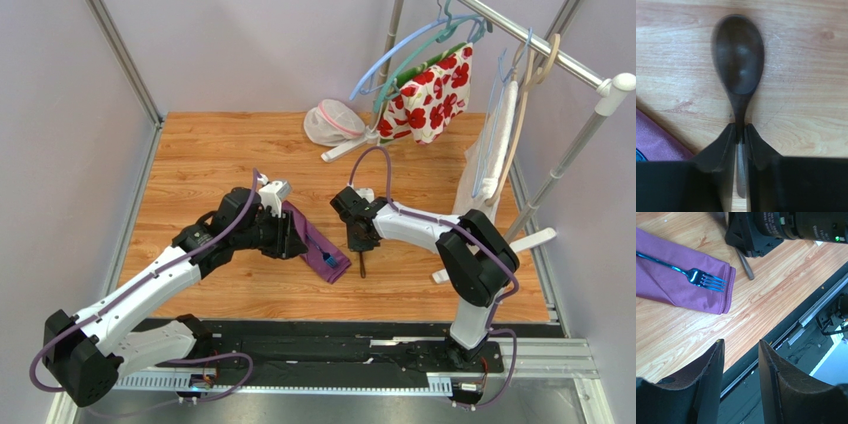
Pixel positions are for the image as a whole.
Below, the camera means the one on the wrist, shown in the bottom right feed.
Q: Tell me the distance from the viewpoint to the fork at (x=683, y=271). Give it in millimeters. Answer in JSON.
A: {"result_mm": 275}
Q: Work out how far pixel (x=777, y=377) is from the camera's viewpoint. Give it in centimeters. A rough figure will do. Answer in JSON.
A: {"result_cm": 8}
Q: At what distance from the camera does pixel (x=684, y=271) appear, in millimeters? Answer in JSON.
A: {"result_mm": 275}
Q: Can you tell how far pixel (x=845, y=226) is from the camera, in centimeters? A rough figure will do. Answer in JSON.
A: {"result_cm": 16}
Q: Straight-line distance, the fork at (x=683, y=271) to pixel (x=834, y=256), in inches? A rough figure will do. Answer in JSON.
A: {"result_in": 16}
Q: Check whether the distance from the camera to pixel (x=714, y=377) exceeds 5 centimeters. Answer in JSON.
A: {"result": true}
